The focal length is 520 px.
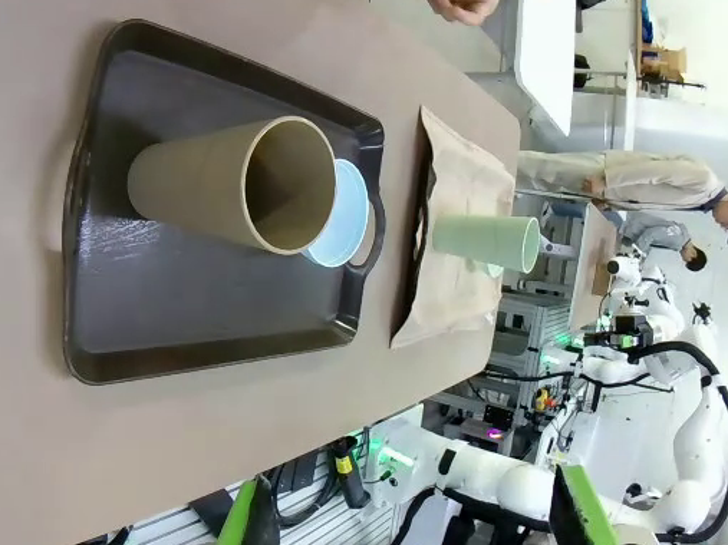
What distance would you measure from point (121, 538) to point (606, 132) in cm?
384.0

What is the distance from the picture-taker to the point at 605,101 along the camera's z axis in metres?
3.47

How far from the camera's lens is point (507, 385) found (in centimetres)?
270.9

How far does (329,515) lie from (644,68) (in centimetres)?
385.6

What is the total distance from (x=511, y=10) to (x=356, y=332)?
956mm

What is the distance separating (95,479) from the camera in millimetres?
398

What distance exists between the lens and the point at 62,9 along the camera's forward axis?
313mm

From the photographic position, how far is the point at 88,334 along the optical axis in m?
0.38

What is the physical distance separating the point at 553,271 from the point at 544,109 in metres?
2.23

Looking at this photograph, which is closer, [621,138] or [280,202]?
[280,202]

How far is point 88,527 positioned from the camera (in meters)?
0.39

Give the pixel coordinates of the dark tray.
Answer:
[190, 317]

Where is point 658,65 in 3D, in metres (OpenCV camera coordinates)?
(2.211, -1.626, 3.321)

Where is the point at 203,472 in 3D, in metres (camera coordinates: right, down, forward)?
(-0.174, 0.211, 0.510)

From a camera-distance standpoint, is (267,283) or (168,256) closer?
(168,256)

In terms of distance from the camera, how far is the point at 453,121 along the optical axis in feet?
2.81

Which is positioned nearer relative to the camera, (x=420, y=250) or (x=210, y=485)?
(x=210, y=485)

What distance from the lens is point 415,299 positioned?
2.574ft
